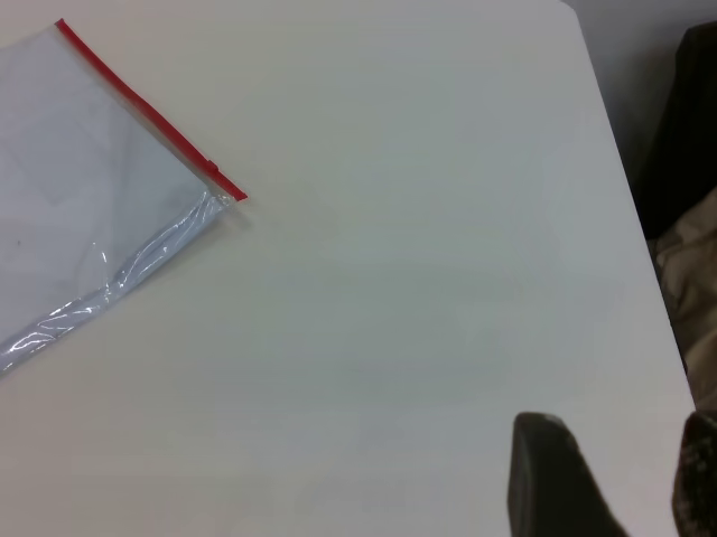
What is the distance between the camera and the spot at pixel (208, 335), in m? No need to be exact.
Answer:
0.51 m
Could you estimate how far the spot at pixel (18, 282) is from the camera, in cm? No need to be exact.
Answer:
52 cm
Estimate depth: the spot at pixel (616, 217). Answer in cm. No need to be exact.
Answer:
59 cm
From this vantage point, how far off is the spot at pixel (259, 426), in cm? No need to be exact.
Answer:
48 cm
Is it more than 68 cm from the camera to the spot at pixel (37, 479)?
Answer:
no
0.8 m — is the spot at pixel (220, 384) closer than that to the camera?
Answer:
yes
